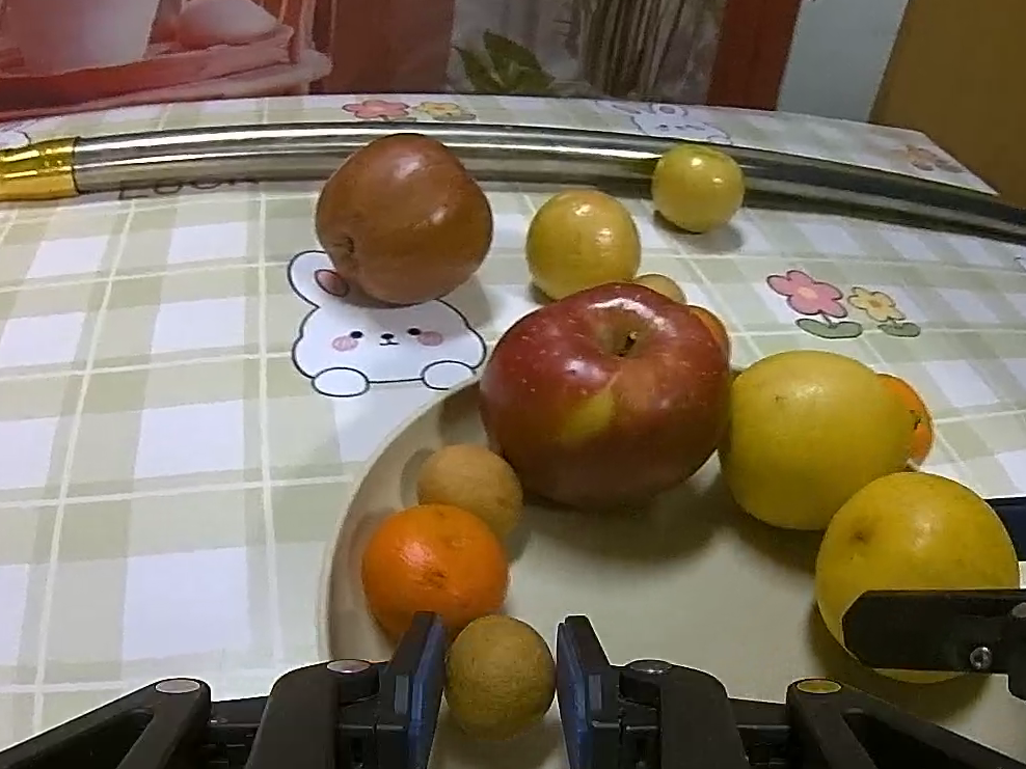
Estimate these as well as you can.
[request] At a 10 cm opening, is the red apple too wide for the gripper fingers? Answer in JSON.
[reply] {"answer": false}
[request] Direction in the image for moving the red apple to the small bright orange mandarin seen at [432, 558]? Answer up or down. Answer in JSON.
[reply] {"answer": "down"}
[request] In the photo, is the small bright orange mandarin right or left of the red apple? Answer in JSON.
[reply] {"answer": "left"}
